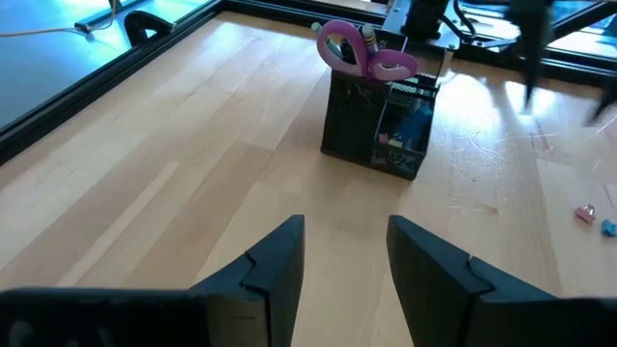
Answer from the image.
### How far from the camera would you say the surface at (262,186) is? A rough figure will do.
~31 centimeters

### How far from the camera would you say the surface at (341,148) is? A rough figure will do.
~33 centimeters

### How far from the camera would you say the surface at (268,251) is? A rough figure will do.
~8 centimeters

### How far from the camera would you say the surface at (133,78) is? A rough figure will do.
~42 centimeters

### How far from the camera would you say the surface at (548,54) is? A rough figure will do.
~50 centimeters

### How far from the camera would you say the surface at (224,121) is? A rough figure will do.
~37 centimeters

